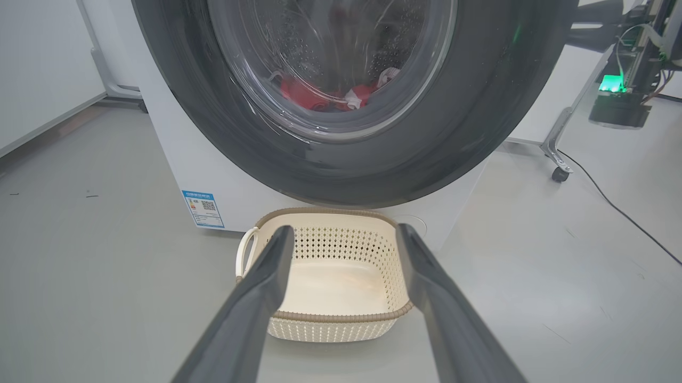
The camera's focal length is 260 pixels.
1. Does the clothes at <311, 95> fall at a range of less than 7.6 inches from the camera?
No
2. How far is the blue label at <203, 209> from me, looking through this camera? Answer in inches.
The depth is 21.6 inches.
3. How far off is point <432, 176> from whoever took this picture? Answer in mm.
About 342 millimetres.
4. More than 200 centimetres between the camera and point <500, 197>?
No
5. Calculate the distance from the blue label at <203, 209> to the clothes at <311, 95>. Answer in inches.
Somewhere around 13.0 inches.
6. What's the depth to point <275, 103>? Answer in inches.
About 15.8 inches.
